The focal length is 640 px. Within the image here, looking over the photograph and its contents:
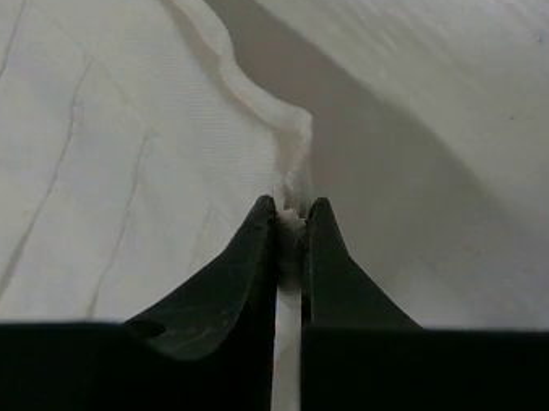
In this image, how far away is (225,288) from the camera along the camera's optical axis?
0.093 meters

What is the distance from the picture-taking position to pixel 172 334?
75 millimetres

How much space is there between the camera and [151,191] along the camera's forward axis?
23.0cm

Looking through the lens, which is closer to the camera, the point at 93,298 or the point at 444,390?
the point at 444,390

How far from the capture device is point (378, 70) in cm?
17.9

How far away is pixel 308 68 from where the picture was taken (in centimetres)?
19.1

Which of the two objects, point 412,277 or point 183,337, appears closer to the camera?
point 183,337

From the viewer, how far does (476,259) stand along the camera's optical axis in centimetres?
18.1

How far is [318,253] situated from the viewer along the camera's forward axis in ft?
0.352

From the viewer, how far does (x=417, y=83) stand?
17.4 cm

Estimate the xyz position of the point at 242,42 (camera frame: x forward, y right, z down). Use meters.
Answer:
(0.200, -0.010, -0.052)

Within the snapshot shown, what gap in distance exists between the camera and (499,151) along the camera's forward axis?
168mm

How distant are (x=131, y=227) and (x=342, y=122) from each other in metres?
0.095

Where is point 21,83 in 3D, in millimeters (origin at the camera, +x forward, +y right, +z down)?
(245, -96, -47)

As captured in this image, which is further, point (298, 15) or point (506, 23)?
point (298, 15)

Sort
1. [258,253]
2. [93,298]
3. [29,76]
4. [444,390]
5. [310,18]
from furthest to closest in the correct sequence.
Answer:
1. [93,298]
2. [29,76]
3. [310,18]
4. [258,253]
5. [444,390]

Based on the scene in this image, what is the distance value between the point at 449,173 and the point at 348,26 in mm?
51

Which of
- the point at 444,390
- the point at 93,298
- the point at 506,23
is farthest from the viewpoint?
the point at 93,298

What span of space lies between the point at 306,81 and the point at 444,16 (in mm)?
47

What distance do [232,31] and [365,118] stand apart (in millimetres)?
53

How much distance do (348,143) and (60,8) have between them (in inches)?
4.56

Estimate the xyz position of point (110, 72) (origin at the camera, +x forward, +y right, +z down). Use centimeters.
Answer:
(22.2, -5.7, -4.7)

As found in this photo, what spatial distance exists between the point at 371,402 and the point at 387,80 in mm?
156
